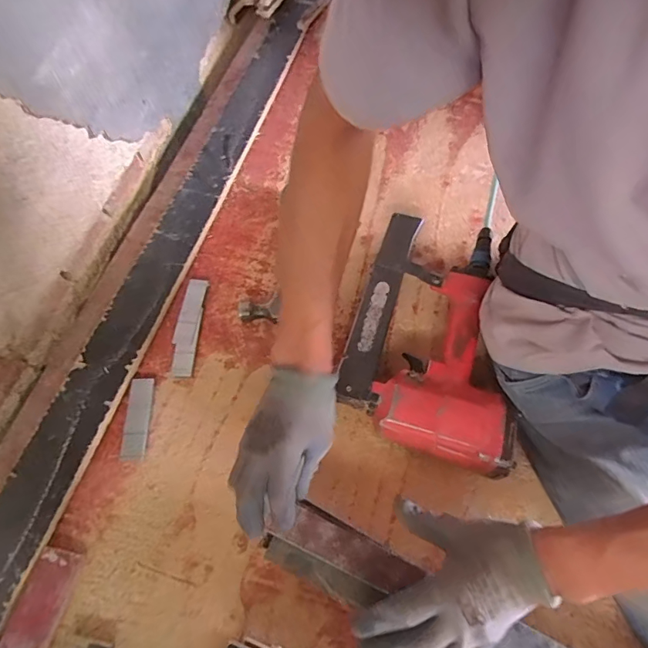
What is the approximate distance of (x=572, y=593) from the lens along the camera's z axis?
1.165ft

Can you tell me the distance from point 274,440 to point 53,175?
444 millimetres

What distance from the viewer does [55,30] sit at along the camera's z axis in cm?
47.2

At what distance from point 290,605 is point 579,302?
1.395ft

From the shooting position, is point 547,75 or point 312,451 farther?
point 312,451

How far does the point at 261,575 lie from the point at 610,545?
336mm

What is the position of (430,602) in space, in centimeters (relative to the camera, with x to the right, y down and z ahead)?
(8.9, 23.2, 35.8)

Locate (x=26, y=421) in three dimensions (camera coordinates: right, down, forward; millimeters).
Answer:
(-369, 121, 534)

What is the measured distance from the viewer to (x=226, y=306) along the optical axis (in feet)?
2.028

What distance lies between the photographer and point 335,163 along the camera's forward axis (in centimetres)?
40.0

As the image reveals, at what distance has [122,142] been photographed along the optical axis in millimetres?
667

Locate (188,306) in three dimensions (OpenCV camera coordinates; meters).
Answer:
(-0.190, -0.024, 0.604)

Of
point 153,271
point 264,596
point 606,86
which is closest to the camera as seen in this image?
point 606,86

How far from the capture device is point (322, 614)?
1.504 ft

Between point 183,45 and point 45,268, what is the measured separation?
489mm

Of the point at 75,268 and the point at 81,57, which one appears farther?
the point at 75,268

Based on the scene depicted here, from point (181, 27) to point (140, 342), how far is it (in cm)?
57.1

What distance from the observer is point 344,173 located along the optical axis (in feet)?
1.336

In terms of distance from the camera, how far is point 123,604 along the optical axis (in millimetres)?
454

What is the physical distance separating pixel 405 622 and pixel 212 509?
0.244 metres

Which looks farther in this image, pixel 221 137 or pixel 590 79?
pixel 221 137

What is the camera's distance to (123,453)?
1.696 feet

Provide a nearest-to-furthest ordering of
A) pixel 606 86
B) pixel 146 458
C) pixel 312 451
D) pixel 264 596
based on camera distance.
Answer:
1. pixel 606 86
2. pixel 312 451
3. pixel 264 596
4. pixel 146 458
